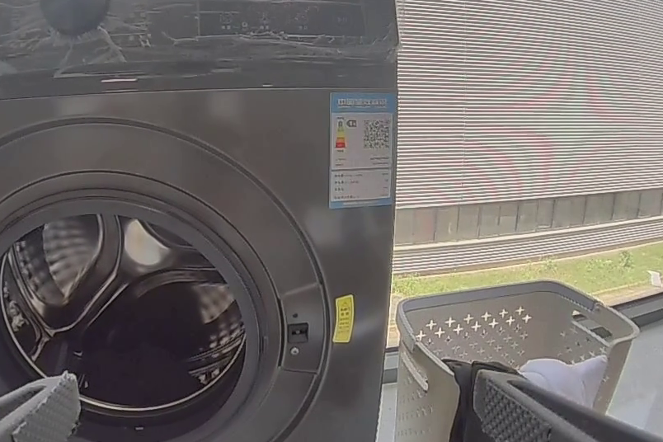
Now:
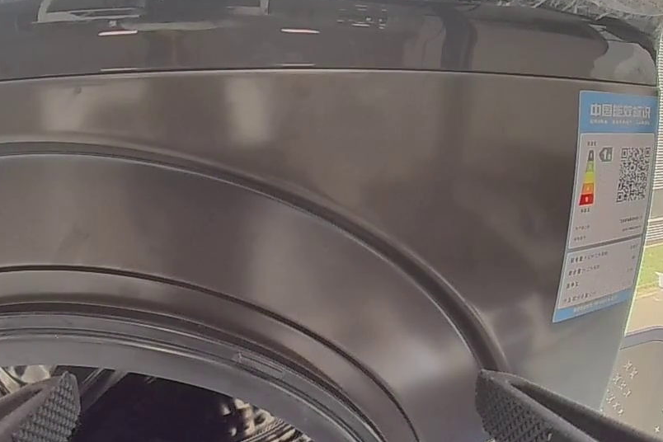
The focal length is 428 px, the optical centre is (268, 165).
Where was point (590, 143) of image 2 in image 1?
[339, 118]
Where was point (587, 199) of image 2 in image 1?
[341, 145]
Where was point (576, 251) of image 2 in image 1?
[337, 171]
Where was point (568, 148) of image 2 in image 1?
[326, 120]
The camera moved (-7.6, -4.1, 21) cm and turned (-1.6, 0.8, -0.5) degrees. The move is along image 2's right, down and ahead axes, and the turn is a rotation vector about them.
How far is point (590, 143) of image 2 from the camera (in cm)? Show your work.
Same point in image 1: (339, 118)
Lens distortion: too large to triangulate
Estimated depth ≈ 15.1 cm
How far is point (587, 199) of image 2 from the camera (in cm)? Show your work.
Same point in image 1: (341, 145)
Lens distortion: too large to triangulate
Estimated depth ≈ 15.5 cm
